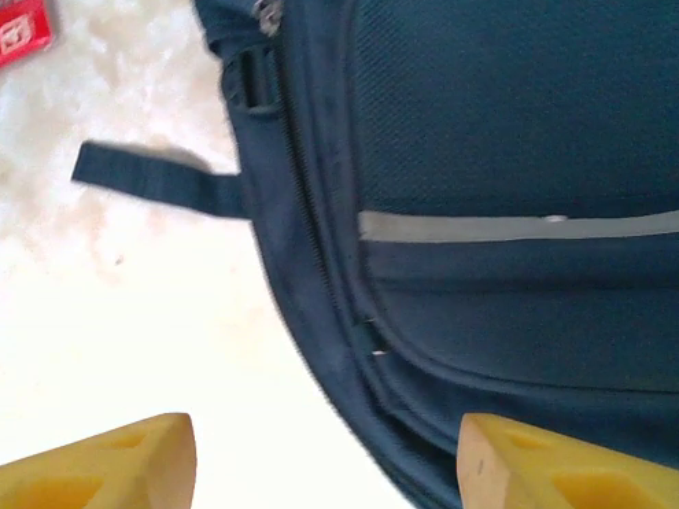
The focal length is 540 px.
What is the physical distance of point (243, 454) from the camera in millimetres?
272

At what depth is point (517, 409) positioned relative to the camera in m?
0.169

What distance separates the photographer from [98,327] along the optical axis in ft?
0.991

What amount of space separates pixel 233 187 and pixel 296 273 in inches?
3.67

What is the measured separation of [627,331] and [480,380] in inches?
1.75

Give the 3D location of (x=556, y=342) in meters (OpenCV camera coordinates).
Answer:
(0.065, 0.026, 0.164)

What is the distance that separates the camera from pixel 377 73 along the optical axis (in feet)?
0.609

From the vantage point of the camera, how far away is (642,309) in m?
0.158

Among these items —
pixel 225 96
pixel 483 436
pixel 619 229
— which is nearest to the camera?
pixel 483 436

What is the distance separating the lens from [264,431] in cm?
27.0

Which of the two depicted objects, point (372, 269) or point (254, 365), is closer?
point (372, 269)

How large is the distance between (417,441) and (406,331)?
3.8cm

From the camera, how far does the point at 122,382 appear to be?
0.966 feet

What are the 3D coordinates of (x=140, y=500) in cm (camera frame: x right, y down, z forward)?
(-2.5, 3.1, 6.8)

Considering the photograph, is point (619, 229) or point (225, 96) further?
point (225, 96)

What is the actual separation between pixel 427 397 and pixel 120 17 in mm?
289

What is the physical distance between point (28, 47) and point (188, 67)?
11.4 centimetres

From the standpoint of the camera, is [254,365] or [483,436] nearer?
[483,436]

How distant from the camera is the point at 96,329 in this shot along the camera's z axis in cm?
30.2

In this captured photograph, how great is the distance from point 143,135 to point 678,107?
26.0cm

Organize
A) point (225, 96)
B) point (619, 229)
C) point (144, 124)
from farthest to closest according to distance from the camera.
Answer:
point (144, 124) > point (225, 96) > point (619, 229)

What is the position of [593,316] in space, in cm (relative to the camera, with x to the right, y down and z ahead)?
(7.5, 1.8, 16.2)

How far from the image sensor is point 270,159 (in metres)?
0.226
